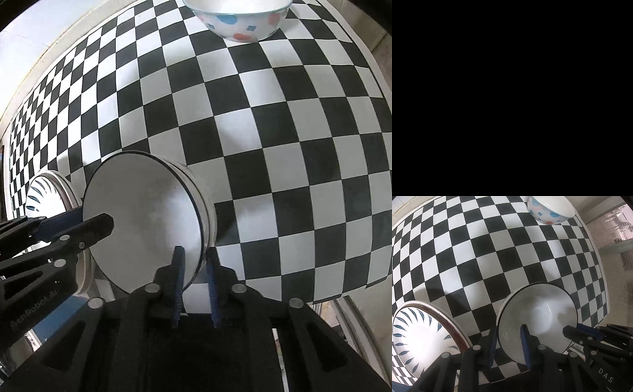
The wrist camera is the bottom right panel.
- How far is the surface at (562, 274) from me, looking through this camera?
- around 21.9 cm
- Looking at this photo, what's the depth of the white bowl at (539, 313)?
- around 16.3 cm
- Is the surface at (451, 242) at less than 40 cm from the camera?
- yes
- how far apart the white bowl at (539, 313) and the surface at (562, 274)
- around 11.7 cm
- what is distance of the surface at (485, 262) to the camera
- around 18.4 cm
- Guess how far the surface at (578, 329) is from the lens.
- around 11.2 cm
